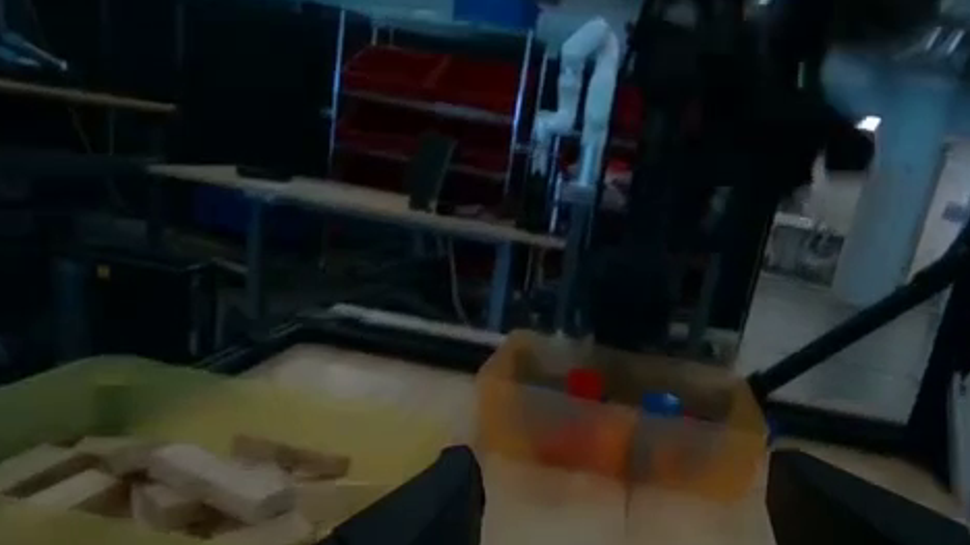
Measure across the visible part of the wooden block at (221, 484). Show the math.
Actual span ≈ 8.4 cm
Edges: (149, 462), (292, 506)
Apparent span = √((292 − 149)² + (506 − 462)²) = 150 px
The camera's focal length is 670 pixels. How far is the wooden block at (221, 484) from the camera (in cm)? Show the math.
Depth = focal length × actual span / apparent span = 670 × 8.4 / 150 = 37.5 cm
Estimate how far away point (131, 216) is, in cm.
353.4
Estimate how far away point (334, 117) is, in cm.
390.6
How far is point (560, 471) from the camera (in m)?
0.580
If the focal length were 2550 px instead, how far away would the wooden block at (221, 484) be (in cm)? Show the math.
Depth = focal length × actual span / apparent span = 2550 × 8.4 / 150 = 142.8 cm
